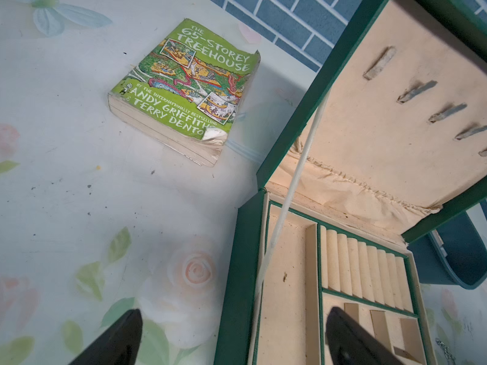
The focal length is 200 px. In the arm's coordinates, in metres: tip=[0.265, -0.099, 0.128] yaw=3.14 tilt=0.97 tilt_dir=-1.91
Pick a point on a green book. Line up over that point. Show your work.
Green book: at (177, 96)
Going straight down, the gripper lands at: (178, 303)
Error right in the picture ≈ -0.028 m
Error up in the picture ≈ 0.207 m
Picture right, in the arm's axes = (cos(yaw), sin(yaw)) = (cos(3.14), sin(3.14)) = (-1.000, 0.002)
Picture up, in the arm's axes = (-sin(yaw), cos(yaw)) = (-0.002, -1.000)
Move = error right × picture right + error up × picture up = -0.028 × (-1.000, 0.002) + 0.207 × (-0.002, -1.000) = (0.028, -0.207) m
Target = tip + move = (0.265, -0.099) + (0.028, -0.207) = (0.293, -0.306) m
Distance to move = √(0.028² + (-0.207)²) = 0.209 m
Lined up before moving (within 0.02 m)? 0.209 ≥ 0.02, so no
